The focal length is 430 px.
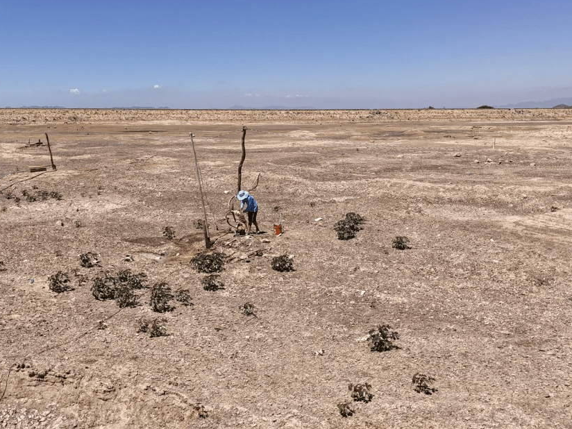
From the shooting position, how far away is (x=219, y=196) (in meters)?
18.5

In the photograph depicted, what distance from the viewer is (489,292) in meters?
9.90

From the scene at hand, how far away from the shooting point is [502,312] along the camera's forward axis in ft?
29.8

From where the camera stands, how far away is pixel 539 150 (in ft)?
97.9

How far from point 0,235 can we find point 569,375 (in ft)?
48.3

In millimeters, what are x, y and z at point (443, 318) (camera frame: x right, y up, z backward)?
(3114, -2056, -8861)

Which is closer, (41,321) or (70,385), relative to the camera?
(70,385)

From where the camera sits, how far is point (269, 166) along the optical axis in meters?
25.3

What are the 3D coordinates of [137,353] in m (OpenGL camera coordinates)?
(-2.59, -2.41, -7.48)

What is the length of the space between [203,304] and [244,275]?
5.47 ft

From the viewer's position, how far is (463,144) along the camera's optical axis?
3456 centimetres

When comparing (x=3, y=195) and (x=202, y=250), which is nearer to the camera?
(x=202, y=250)

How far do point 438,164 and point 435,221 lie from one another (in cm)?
1170

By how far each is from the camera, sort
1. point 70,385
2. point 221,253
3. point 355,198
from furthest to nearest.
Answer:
1. point 355,198
2. point 221,253
3. point 70,385

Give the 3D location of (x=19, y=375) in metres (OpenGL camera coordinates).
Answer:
(-4.32, -2.60, -6.88)

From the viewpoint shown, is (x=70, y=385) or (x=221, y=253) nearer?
(x=70, y=385)

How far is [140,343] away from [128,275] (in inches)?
112

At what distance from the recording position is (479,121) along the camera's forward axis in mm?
64039

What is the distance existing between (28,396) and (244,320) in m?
3.84

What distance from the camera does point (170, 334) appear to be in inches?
319

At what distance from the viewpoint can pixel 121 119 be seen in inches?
2736

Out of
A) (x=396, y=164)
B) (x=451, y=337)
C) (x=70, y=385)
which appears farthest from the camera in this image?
(x=396, y=164)

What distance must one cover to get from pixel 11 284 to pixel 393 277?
356 inches
